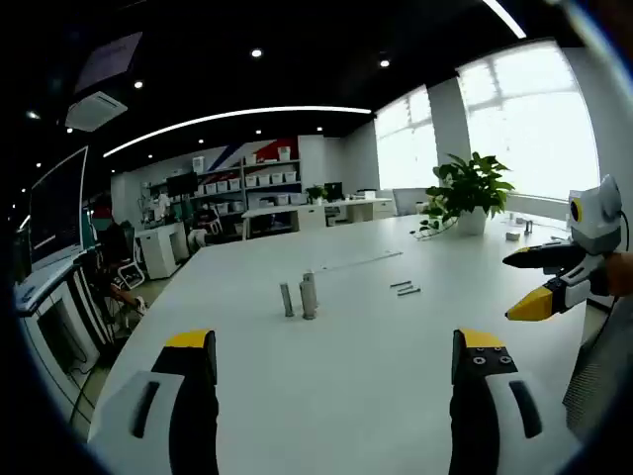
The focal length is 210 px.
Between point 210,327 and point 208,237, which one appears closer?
point 210,327

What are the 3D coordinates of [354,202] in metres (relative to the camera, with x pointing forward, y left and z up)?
(3.572, -0.446, 0.658)

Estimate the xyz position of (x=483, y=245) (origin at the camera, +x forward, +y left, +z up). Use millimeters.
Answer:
(614, -564, -20)

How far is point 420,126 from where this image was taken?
2.955 meters

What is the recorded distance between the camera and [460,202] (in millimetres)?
716

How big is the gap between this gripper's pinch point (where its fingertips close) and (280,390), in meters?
0.148

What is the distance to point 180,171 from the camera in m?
4.432

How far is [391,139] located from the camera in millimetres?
3871

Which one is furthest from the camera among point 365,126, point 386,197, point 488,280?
point 365,126

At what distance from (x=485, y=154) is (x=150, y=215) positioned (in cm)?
621.2

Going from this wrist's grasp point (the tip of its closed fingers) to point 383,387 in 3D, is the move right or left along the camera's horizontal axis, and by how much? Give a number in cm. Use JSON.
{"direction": "right", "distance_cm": 5.7}

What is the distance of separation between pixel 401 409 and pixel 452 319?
18.9 cm

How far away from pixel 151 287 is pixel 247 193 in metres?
3.543

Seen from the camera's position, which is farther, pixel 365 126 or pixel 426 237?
pixel 365 126

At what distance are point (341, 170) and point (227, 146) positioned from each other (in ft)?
11.300

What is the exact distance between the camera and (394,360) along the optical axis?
0.224 m

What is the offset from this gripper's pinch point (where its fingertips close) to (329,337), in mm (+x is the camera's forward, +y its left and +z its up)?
(171, 2, -86)

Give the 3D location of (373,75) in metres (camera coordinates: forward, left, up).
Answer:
(2.762, -0.778, 2.879)

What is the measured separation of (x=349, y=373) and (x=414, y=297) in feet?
0.715

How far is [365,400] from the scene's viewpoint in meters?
0.171

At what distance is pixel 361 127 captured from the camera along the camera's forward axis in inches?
191.79

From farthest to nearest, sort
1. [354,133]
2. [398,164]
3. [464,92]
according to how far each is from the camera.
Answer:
[354,133]
[398,164]
[464,92]

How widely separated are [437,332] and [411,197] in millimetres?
1686

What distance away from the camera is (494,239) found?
0.662 metres

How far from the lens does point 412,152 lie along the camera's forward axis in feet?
10.898

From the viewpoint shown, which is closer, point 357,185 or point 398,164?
point 398,164

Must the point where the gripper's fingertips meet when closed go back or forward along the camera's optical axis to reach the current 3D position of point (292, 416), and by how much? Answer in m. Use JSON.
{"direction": "forward", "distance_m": 0.039}
